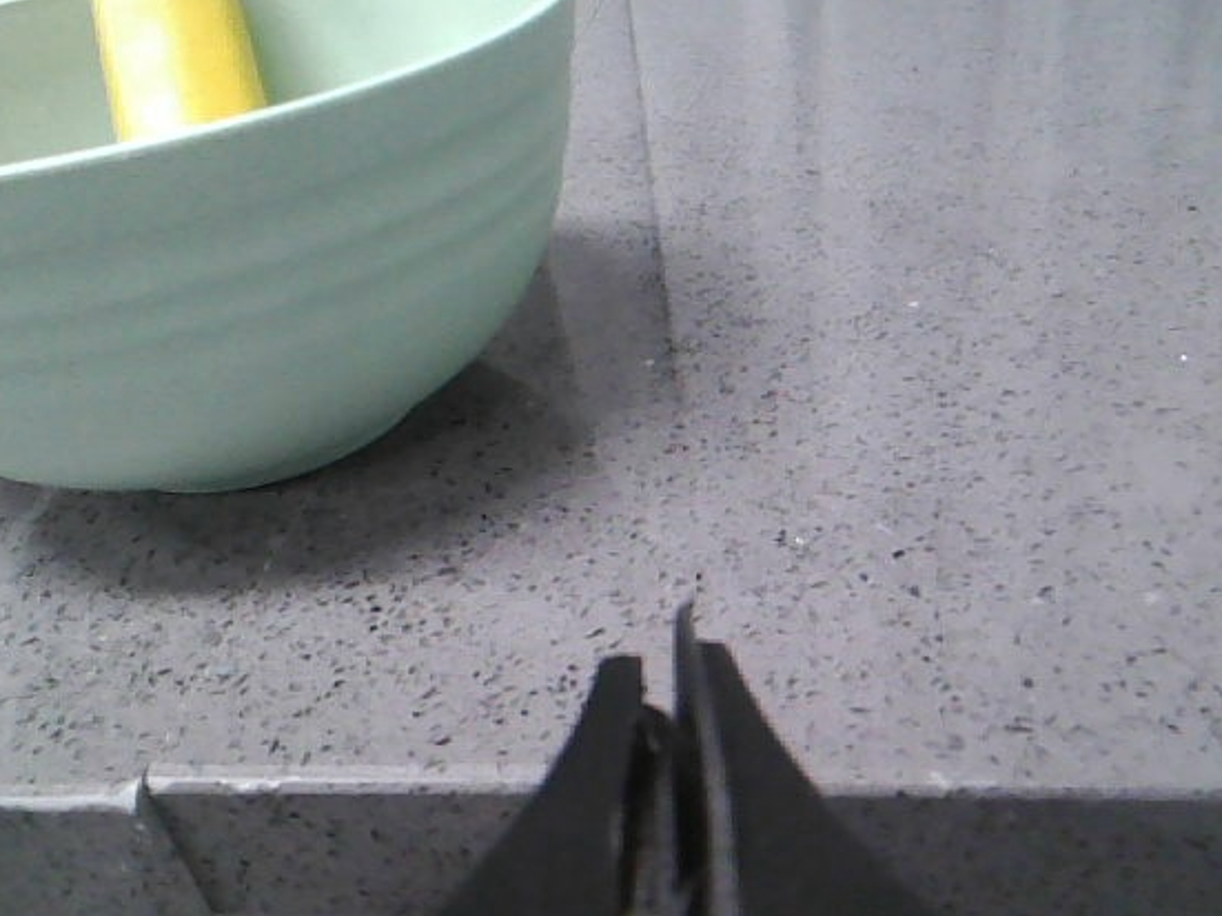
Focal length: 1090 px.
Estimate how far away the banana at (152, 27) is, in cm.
28.2
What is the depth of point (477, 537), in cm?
23.8
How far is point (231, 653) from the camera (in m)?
0.216
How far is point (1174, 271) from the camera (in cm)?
30.5
